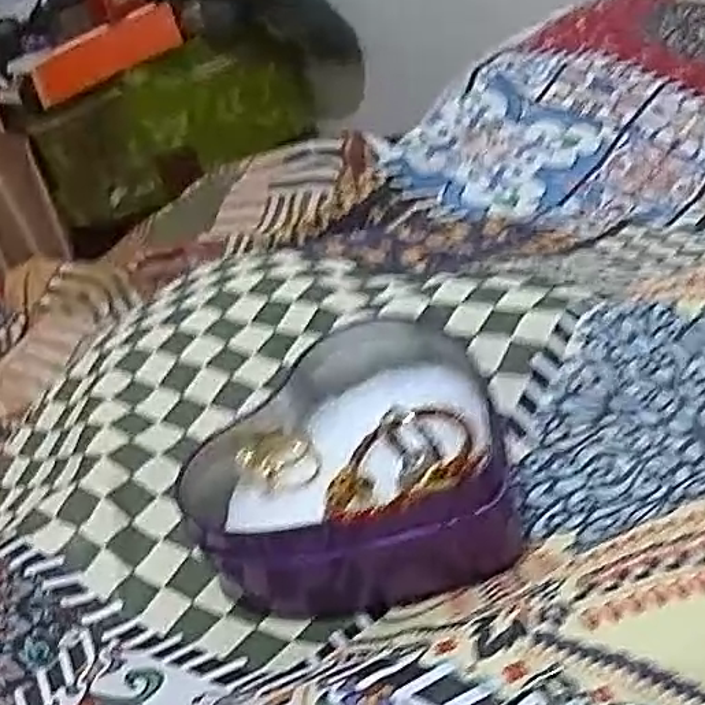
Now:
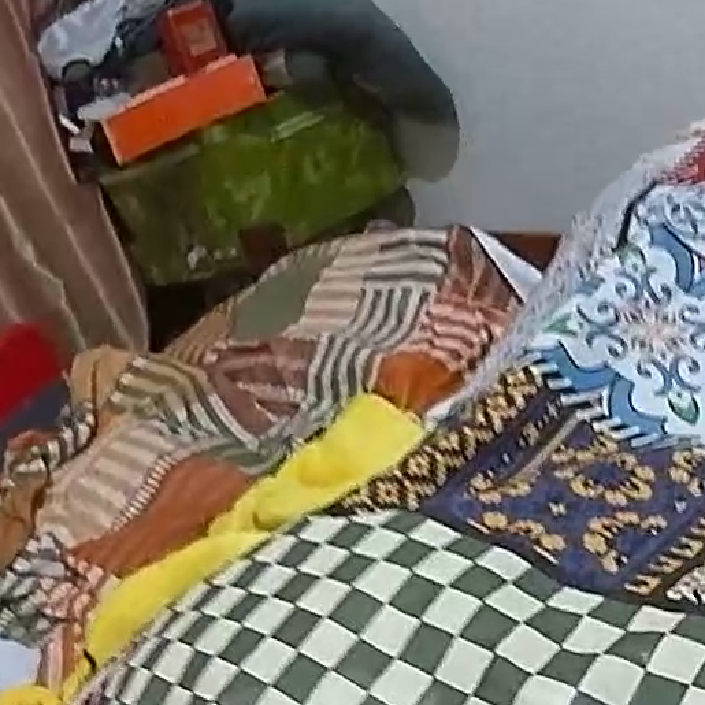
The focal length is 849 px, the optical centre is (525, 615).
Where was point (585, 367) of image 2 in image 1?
[423, 174]
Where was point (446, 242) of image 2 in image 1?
[342, 149]
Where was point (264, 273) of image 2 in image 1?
[180, 195]
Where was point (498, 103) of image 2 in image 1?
[399, 43]
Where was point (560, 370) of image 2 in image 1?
[402, 174]
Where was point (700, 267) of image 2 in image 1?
[528, 105]
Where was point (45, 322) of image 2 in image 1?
out of view
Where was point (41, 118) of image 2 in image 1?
out of view
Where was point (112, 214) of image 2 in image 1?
[39, 162]
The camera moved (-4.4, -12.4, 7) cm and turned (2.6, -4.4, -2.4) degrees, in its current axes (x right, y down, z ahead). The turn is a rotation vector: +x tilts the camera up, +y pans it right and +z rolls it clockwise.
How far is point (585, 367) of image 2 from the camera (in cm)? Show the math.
Same point in image 1: (423, 174)
Lens distortion: too large to triangulate
Depth by eye: about 39.8 cm
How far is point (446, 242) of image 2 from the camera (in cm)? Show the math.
Same point in image 1: (342, 149)
Lens distortion: too large to triangulate
Depth by eye: about 90.2 cm
